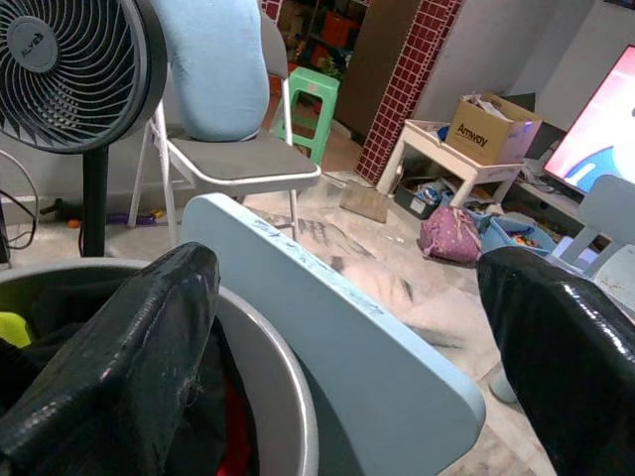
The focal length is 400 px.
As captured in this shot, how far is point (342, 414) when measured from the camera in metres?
0.393

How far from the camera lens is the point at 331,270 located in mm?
403

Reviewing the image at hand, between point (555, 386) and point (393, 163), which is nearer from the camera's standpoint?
point (555, 386)

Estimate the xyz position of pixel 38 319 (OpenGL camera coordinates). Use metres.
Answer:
(-0.238, -0.072, -0.339)

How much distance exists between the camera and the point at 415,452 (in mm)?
352

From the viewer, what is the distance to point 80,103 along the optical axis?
1.744ft

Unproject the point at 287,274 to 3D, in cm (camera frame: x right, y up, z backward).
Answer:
(-3.1, -4.0, -40.5)

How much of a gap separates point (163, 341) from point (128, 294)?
0.035ft

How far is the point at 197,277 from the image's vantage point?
0.087 meters

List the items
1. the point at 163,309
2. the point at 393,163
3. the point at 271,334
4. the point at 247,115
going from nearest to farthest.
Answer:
the point at 163,309
the point at 271,334
the point at 247,115
the point at 393,163

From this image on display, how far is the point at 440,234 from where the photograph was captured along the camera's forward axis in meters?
1.691

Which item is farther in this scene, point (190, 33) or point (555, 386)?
point (190, 33)

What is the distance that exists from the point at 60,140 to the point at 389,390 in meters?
0.531

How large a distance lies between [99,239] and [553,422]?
90.0 cm

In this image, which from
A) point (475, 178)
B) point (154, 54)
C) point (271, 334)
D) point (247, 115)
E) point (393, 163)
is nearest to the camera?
point (271, 334)

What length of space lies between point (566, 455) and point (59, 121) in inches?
25.33

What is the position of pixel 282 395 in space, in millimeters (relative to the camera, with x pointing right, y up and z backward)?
(-32, -146, -364)

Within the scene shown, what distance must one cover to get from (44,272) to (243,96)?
0.875 m

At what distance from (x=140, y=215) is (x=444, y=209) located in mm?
1237

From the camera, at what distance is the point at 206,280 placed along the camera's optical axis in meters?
0.093

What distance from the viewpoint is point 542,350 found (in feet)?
0.256

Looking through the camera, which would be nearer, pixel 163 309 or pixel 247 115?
pixel 163 309

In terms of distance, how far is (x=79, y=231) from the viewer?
126.1 cm
